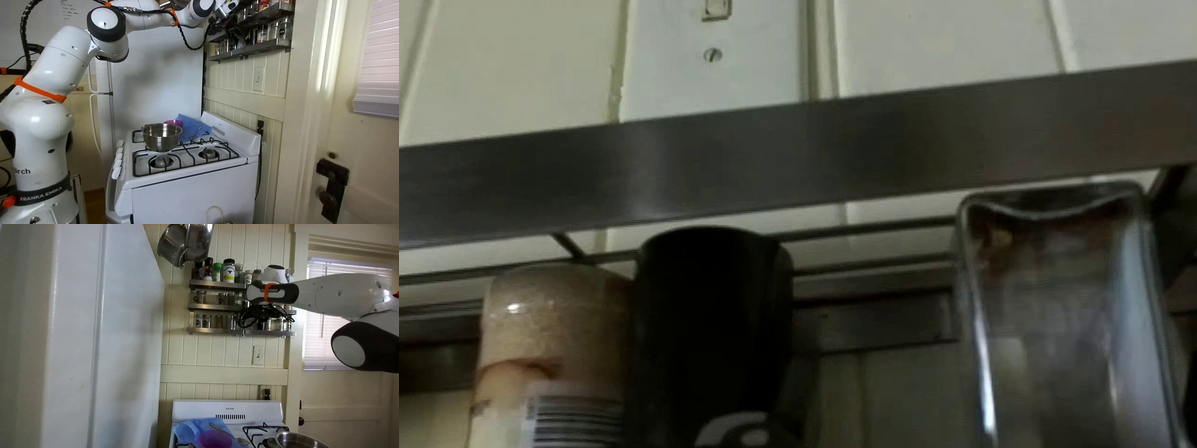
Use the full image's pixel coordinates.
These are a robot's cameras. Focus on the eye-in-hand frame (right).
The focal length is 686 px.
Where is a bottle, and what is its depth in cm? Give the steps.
Location: (1071, 364)
Edge pixels: (972, 371), (1165, 352)
Apparent span = sqrt((1165 - 972)**2 + (371 - 352)**2) = 194 px
True span ~ 4.0 cm
Depth = focal length * true span / apparent span = 686 * 4.0 / 194 = 14.1 cm
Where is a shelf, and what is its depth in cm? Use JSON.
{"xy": [751, 167], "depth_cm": 14.1}
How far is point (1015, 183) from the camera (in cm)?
13.7
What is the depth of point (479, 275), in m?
0.192
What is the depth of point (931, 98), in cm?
14.4
